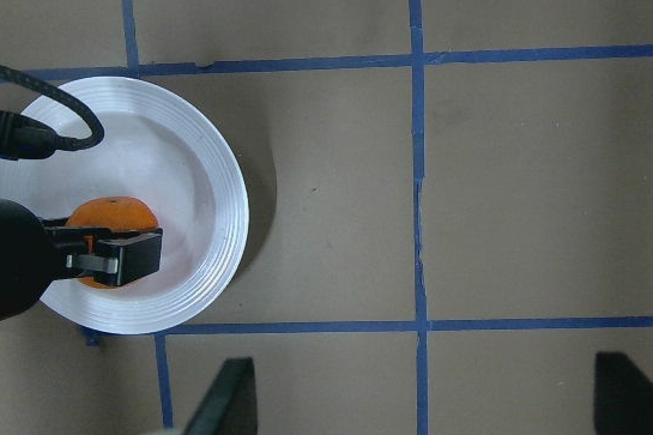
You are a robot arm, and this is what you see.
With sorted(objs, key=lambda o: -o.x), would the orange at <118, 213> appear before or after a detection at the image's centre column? after
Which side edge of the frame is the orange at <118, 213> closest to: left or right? left
